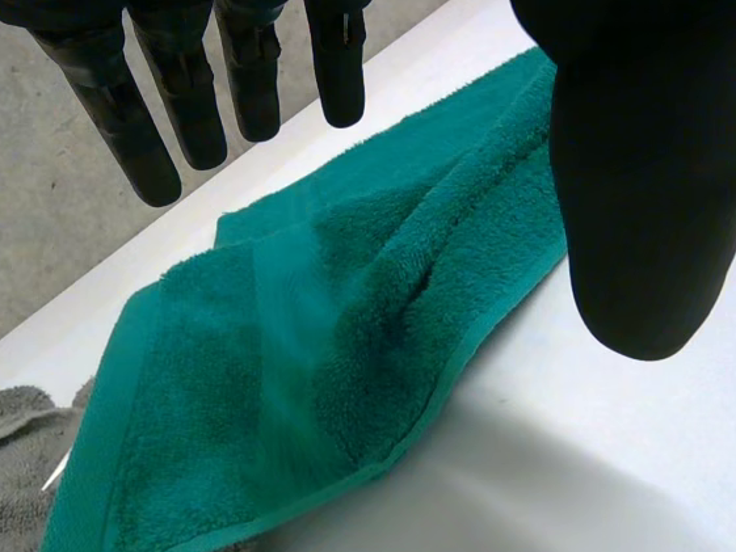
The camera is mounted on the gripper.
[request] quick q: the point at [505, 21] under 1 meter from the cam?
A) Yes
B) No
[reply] A)
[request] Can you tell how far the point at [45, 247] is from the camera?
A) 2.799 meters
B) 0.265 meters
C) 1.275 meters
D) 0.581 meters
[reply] D)
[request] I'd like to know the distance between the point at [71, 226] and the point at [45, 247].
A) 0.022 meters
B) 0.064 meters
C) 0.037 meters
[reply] C)
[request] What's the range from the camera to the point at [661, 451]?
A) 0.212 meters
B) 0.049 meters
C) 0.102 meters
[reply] A)
